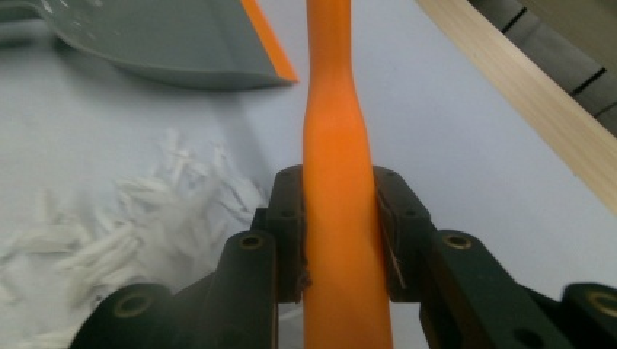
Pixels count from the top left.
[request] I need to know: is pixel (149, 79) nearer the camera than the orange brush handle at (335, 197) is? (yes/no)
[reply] no
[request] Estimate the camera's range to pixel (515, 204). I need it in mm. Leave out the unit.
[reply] 204
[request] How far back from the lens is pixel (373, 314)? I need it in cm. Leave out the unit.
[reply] 7.5
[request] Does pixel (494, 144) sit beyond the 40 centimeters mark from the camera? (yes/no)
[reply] no
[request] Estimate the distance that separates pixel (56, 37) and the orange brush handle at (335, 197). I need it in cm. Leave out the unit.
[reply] 26.2
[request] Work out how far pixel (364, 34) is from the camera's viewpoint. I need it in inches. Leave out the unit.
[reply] 10.9
